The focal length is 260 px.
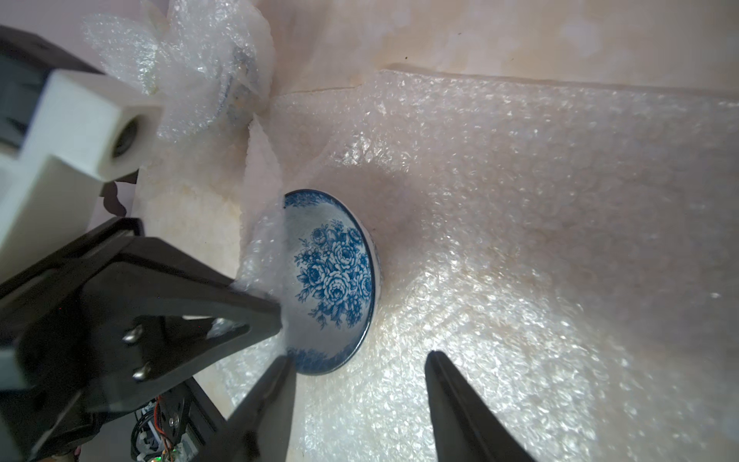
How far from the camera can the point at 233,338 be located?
0.466 ft

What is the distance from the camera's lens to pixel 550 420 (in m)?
0.14

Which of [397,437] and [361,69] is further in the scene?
[361,69]

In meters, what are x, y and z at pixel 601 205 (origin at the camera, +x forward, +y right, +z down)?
(0.142, 0.132, -0.010)

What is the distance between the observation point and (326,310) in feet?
0.64

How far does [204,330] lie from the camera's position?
0.15 metres

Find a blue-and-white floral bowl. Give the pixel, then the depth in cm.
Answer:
(336, 275), 19.6 cm

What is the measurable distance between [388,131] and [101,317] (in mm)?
204

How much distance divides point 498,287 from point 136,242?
213 mm

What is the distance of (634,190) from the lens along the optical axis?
0.14 metres

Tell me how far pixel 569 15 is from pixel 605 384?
0.20 m

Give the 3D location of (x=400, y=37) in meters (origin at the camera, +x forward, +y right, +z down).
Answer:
(0.222, 0.033, -0.150)

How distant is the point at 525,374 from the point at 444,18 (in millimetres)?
240

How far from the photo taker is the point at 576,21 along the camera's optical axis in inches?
6.13

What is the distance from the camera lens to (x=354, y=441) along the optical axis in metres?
0.21

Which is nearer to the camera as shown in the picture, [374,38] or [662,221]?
[662,221]

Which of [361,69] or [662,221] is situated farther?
[361,69]

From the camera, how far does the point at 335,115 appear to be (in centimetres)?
25.4
